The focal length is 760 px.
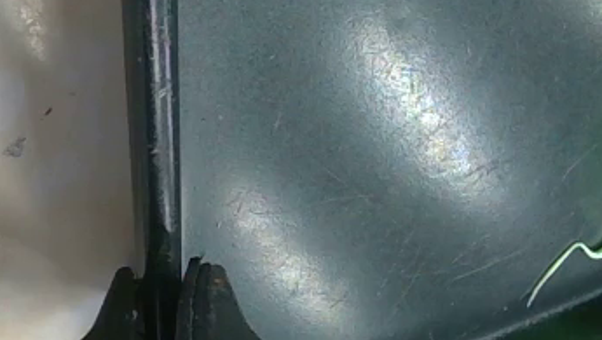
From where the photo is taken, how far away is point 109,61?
4.84 inches

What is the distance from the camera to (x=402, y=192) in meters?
0.182

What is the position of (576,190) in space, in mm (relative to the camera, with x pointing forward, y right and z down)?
(223, 75, 6)

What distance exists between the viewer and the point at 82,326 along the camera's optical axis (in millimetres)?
148

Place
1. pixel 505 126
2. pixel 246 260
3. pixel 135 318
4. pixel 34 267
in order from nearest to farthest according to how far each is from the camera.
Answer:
pixel 135 318 → pixel 34 267 → pixel 246 260 → pixel 505 126

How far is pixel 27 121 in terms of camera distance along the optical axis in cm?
11.9

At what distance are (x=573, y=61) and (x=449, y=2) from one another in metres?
0.048

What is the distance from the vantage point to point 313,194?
166 millimetres

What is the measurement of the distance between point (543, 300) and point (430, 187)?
81 mm

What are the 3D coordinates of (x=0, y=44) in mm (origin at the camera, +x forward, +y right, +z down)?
(111, -46, -19)

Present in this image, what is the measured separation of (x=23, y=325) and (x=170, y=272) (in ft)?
0.122

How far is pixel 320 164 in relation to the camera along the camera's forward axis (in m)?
0.162

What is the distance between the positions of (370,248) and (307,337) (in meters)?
0.028

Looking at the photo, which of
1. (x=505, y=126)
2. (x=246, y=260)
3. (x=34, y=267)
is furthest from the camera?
(x=505, y=126)

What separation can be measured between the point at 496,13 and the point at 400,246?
0.196 ft

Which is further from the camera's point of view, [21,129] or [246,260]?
[246,260]

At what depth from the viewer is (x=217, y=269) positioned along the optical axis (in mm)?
147

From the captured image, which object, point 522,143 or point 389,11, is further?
point 522,143

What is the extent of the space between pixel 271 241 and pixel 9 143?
65 mm

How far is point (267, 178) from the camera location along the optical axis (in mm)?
156

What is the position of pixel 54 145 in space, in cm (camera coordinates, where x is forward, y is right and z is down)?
(12.5, -4.2, -0.4)

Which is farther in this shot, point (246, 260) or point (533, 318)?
point (533, 318)

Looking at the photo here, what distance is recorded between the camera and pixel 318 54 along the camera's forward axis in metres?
0.147
